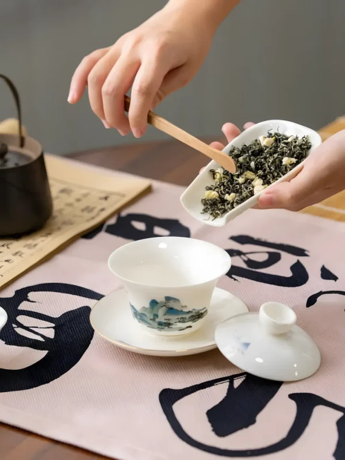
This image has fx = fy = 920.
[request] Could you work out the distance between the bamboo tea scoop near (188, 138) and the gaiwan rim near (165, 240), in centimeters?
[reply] My estimate is 9.1 cm.
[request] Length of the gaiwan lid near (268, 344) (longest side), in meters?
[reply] Roughly 0.082 m.
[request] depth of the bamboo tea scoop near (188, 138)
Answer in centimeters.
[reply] 78.0 cm, roughly.
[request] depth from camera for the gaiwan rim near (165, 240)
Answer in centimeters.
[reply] Maybe 75.7 cm.
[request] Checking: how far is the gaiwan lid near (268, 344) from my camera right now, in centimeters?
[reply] It's about 68.8 cm away.
